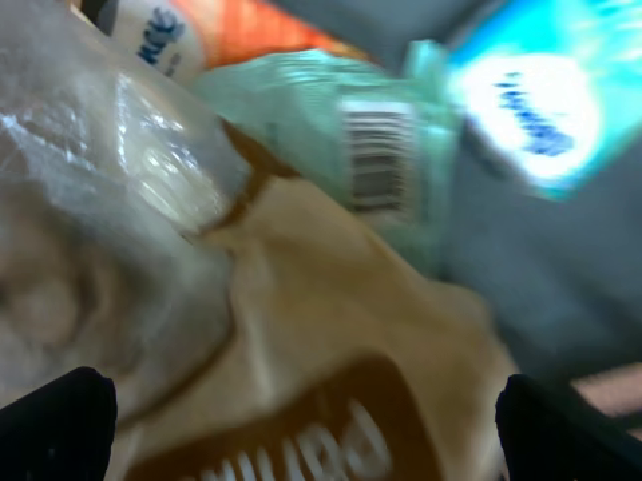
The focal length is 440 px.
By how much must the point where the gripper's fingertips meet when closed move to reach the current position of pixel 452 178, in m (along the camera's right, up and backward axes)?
(0.050, 0.055, -0.056)

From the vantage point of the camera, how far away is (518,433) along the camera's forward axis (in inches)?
3.54

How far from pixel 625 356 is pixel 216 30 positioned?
0.581 ft

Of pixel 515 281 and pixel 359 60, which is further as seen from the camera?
pixel 515 281

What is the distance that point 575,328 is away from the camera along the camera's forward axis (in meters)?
0.168

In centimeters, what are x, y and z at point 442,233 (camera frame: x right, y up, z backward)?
(4.3, 0.3, -15.7)

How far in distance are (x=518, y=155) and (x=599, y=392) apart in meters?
0.095

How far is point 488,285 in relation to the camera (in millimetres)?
163

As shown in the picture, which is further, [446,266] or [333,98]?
[446,266]

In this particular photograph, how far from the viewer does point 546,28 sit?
0.382 feet

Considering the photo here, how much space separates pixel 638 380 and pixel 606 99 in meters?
0.101

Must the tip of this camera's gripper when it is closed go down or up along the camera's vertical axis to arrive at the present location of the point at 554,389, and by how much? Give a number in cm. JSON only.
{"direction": "down", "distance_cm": 2.1}

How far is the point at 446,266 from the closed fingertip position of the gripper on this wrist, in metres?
0.086

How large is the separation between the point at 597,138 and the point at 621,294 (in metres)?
0.074

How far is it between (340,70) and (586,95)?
0.067 metres

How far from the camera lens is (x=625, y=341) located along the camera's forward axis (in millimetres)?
167

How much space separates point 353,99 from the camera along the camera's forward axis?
0.360ft

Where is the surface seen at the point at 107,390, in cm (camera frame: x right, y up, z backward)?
(-4.9, -3.5, -9.7)

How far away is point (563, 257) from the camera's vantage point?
0.161 m

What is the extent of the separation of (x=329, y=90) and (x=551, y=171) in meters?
0.068

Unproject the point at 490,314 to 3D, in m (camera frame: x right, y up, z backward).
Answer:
(0.064, -0.028, -0.166)

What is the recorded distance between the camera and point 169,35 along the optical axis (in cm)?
10.4

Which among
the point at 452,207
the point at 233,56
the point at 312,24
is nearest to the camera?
the point at 233,56

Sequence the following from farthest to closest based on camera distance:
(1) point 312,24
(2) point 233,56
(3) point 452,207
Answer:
(3) point 452,207 → (1) point 312,24 → (2) point 233,56

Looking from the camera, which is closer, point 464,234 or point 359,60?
point 359,60

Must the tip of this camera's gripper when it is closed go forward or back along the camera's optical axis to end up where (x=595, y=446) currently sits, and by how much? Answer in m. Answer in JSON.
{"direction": "back", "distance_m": 0.027}

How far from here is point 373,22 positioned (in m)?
0.135
